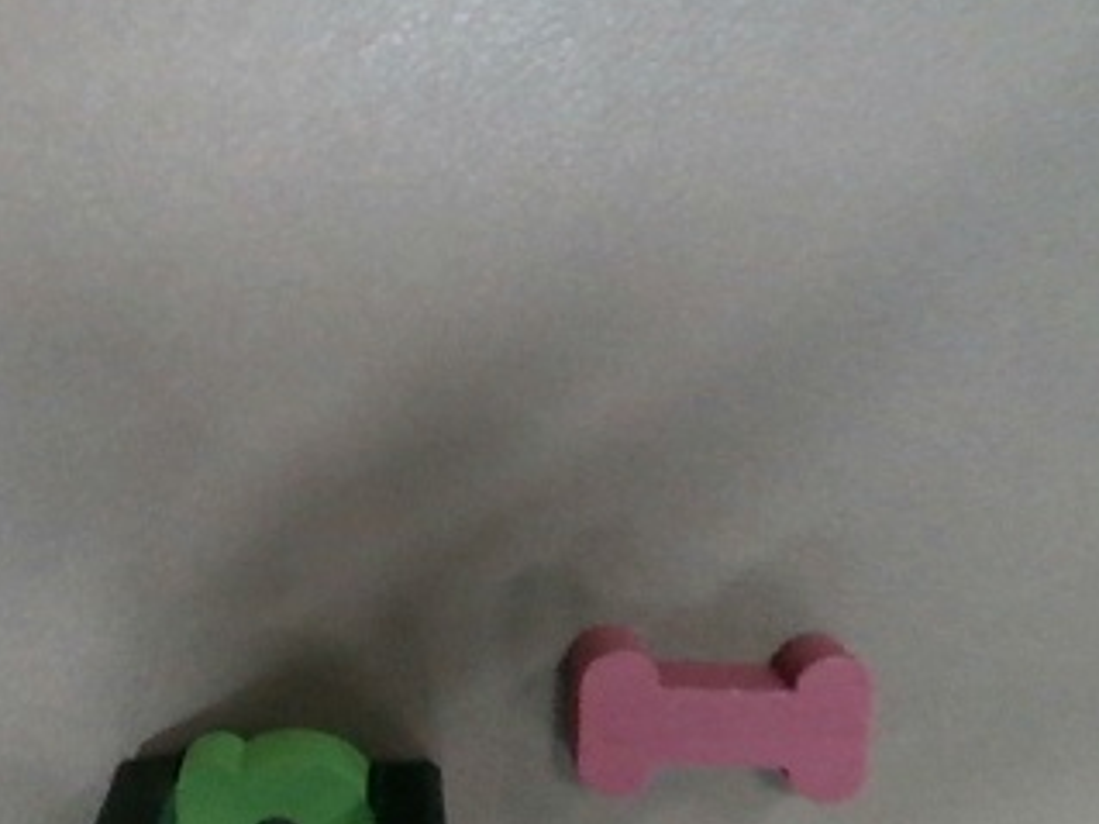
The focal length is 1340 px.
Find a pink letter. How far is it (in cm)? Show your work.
Position in the image: (721, 711)
Opposite edges: (559, 710), (873, 720)
Span in pixels = √((873 - 559)² + (720 - 710)²) = 314 px
True span ≈ 3.4 cm
Distance = focal length · true span / span in pixels = 1340 · 3.4 / 314 = 14.5 cm
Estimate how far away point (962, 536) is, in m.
0.150
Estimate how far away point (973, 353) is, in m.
0.147
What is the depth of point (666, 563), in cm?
15.1
